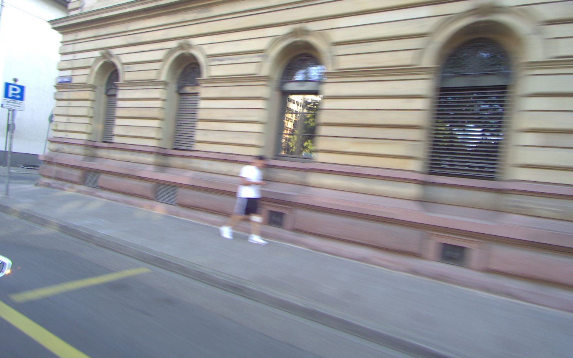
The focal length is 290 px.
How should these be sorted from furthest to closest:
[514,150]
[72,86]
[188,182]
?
[72,86] → [188,182] → [514,150]

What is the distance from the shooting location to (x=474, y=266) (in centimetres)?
481

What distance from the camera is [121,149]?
898 centimetres

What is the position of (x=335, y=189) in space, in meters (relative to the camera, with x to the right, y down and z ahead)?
(0.96, 0.04, 5.95)

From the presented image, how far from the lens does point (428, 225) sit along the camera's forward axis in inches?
198

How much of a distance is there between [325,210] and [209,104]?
4.05m

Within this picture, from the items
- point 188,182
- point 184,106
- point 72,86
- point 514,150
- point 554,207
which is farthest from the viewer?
point 72,86

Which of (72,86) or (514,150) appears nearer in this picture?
(514,150)

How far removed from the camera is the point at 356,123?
5.79 metres

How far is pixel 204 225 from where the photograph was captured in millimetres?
6999

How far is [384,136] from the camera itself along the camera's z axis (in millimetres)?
5604

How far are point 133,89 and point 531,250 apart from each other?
10226 millimetres

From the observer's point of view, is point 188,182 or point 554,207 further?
point 188,182

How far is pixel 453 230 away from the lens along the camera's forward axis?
4.90 m

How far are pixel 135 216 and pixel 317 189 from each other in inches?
183

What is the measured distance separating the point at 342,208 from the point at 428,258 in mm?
1698

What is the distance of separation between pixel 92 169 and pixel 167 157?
2867 mm

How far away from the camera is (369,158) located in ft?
18.7

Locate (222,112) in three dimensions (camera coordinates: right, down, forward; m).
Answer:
(-1.61, -1.78, 7.27)

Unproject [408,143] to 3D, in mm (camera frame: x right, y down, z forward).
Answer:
(2193, -758, 5364)

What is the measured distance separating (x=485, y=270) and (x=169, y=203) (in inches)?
283

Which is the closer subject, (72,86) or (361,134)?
(361,134)

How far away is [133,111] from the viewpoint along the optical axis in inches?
347
